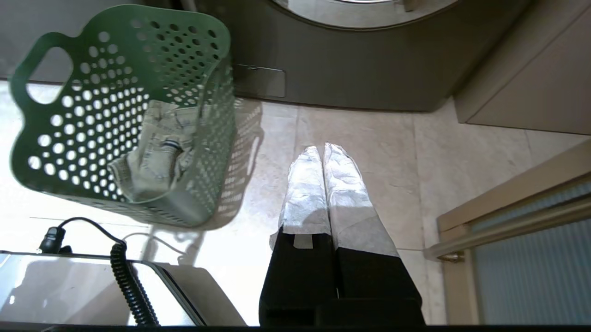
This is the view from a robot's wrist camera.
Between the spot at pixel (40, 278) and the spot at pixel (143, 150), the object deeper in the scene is the spot at pixel (143, 150).
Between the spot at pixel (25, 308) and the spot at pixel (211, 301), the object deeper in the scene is the spot at pixel (211, 301).
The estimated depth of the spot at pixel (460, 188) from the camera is seventy-seven centimetres.
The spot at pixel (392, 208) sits seventy-four centimetres from the camera.
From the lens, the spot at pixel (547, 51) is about fifty-eight centimetres away.
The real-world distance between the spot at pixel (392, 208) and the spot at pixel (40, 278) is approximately sixty-nine centimetres.
